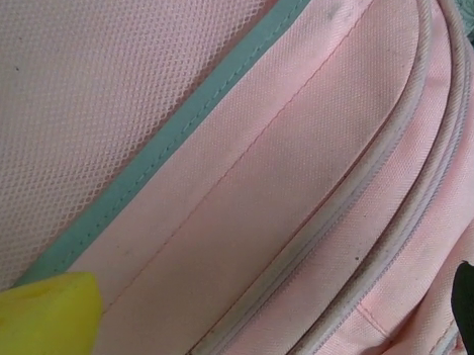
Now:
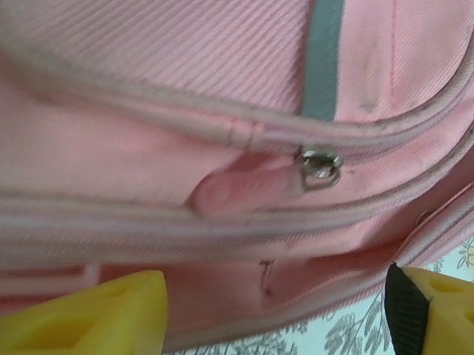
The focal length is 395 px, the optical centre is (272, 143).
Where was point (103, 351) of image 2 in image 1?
on the gripper
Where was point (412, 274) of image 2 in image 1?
on the gripper
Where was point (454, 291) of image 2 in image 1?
on the gripper
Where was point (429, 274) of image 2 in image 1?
on the gripper
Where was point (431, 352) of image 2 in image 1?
on the gripper
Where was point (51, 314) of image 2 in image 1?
on the gripper
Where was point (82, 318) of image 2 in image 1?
on the gripper
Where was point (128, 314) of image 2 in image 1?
on the gripper
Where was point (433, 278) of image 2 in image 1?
on the gripper
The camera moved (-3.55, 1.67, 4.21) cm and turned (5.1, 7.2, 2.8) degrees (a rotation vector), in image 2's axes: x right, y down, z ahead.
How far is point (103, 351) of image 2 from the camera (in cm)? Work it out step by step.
Same point in image 1: it moves with the camera, so can't triangulate
Estimated depth: about 6.1 cm
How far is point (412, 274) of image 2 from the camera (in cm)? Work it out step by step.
Same point in image 1: it moves with the camera, so can't triangulate
Estimated depth: about 8.4 cm
